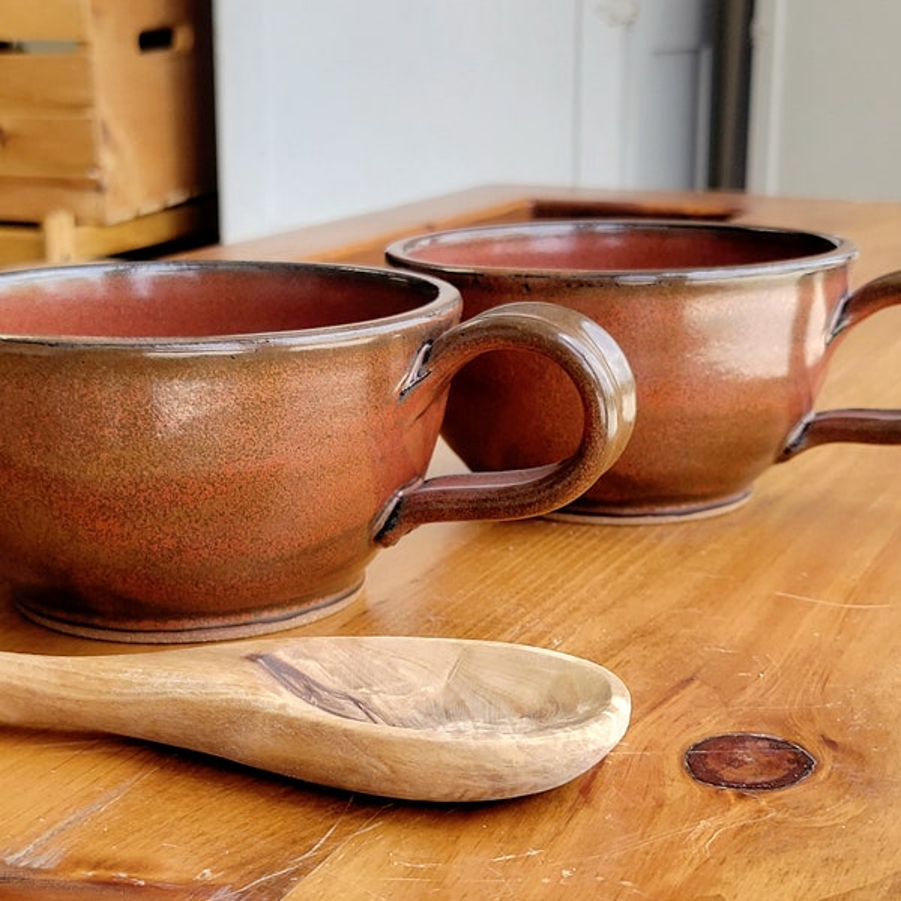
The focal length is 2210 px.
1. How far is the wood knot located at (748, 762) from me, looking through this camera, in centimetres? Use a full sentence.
The range from the camera to the wood knot located at (748, 762) is 49.9 cm.
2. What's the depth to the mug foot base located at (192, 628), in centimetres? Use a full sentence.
The mug foot base located at (192, 628) lies at roughly 54.8 cm from the camera.
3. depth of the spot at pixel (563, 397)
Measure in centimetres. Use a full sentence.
From the look of it, the spot at pixel (563, 397) is 62.6 cm from the camera.
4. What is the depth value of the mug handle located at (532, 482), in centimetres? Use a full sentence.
Relative to the camera, the mug handle located at (532, 482) sits at a depth of 55.2 cm.
